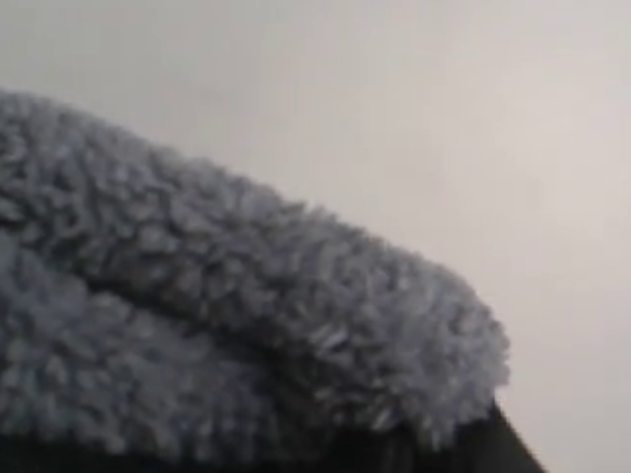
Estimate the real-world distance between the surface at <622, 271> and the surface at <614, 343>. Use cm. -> Somewhere around 2.4 centimetres.
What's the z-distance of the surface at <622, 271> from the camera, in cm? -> Roughly 30.5 centimetres.
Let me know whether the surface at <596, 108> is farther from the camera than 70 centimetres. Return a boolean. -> false
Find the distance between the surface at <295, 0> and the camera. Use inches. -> I'd say 11.4 inches.
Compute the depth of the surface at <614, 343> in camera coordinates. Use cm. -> The surface at <614, 343> sits about 30.3 centimetres away.
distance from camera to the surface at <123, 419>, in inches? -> 4.4 inches from the camera.
